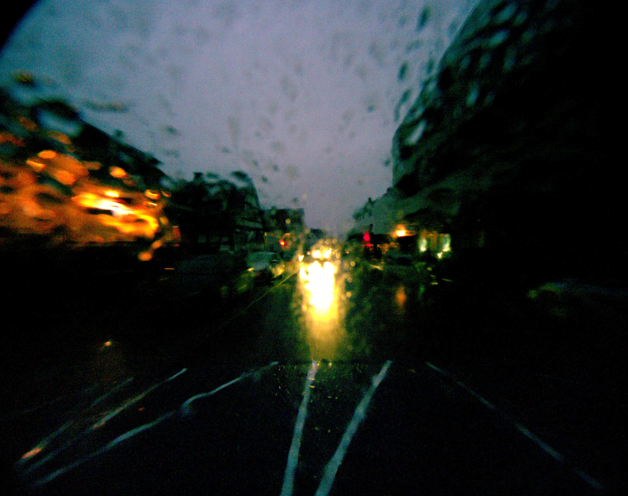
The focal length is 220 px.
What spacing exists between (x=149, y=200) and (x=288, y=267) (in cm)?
1139

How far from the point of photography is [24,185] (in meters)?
6.78

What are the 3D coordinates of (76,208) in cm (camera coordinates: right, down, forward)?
(-877, -153, 812)

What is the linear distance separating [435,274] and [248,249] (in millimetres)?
17446

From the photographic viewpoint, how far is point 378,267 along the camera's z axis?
18.7m

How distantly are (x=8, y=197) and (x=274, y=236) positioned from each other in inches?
1822

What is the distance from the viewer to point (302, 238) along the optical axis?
5517 cm

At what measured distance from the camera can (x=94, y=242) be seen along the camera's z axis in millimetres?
8831

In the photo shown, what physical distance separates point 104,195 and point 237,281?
23.5 feet

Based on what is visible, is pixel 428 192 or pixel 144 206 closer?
pixel 144 206

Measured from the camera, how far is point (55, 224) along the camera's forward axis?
300 inches

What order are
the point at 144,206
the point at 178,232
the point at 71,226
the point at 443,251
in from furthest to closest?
the point at 443,251 → the point at 178,232 → the point at 144,206 → the point at 71,226

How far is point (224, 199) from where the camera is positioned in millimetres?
19728

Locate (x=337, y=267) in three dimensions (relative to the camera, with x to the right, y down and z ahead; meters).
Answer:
(2.07, 1.59, 20.41)

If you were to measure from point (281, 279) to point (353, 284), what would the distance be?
426 cm

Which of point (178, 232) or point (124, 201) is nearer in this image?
point (124, 201)

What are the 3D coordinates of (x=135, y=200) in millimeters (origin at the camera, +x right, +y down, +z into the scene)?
(-7845, -2191, 9606)

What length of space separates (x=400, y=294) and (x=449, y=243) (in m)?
7.52

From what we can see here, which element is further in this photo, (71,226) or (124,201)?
(124,201)

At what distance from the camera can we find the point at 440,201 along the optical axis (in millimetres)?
11545

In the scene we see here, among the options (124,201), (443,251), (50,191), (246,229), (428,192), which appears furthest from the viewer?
(246,229)

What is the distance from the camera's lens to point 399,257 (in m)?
26.0

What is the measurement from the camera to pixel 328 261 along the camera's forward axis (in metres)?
30.4
